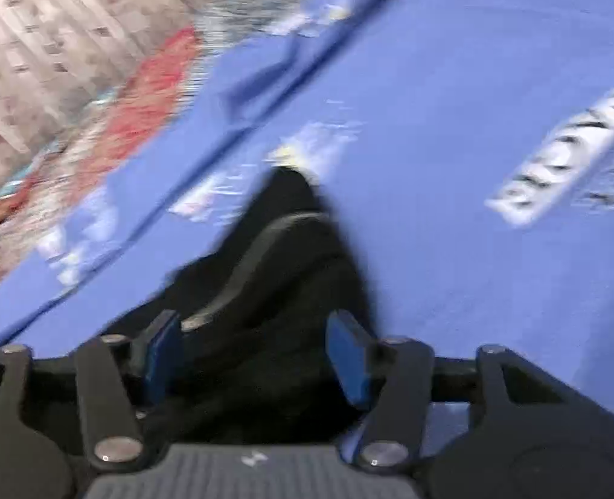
Question: Can you see the bedsheet? Answer yes or no.
Answer: yes

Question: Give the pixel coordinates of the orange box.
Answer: not in the image

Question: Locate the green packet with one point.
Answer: no green packet in this image

Question: Which of the spot at (221, 211) or the spot at (403, 267) is the shorter distance from the camera?
Answer: spot at (403, 267)

Question: The spot at (393, 365) or the spot at (553, 128): which one is farther away from the camera?
Answer: spot at (553, 128)

